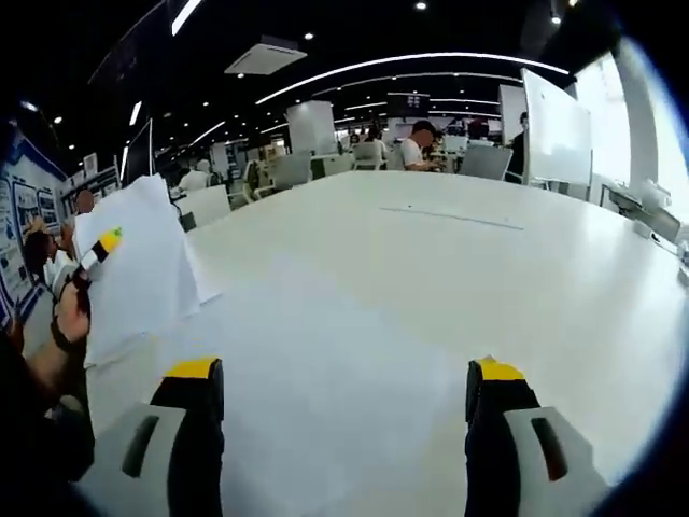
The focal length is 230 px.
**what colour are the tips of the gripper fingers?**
Yellow

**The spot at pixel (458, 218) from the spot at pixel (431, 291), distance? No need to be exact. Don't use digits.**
Twenty-four centimetres

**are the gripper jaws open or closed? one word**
Open

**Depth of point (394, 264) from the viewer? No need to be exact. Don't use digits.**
Twenty-six centimetres

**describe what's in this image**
A wide-angle view over a large white table with sheets of paper on it, gripper fingers in the foreground, and people working at desks in an office behind.

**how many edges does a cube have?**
12 edges

